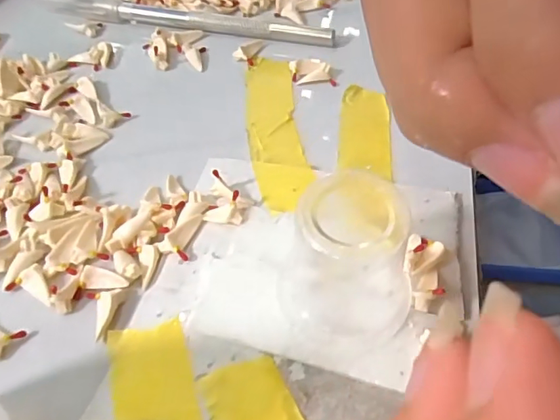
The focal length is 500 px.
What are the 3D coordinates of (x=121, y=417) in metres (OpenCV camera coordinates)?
(-0.039, 0.051, 0.127)

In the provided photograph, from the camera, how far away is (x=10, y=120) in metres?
0.202

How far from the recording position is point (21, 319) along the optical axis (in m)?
0.152

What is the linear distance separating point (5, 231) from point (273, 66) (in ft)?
0.401

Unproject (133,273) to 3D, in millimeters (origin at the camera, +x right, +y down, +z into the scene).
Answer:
(-44, 19, 153)

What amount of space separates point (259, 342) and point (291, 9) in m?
0.171

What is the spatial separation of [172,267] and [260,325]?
0.120ft

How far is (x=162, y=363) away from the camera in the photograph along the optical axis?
13.4 cm

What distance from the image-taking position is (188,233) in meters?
0.160

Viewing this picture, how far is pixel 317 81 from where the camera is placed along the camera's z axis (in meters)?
0.210

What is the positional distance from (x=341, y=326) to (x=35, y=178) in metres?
0.120

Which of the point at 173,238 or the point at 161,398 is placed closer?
the point at 161,398

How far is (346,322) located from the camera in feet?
0.449

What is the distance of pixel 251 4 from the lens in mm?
247

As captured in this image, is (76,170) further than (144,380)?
Yes

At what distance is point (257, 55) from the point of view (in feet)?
0.734

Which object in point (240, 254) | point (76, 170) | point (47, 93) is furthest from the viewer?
point (47, 93)

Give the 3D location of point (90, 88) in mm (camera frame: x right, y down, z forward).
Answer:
(-78, -50, 211)

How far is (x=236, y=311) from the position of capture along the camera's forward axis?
14.1cm

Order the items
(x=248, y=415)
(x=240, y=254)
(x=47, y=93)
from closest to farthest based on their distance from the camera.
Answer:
(x=248, y=415) → (x=240, y=254) → (x=47, y=93)

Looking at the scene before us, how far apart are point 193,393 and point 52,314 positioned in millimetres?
52

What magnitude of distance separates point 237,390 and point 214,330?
0.018 m

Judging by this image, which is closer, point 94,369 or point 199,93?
point 94,369
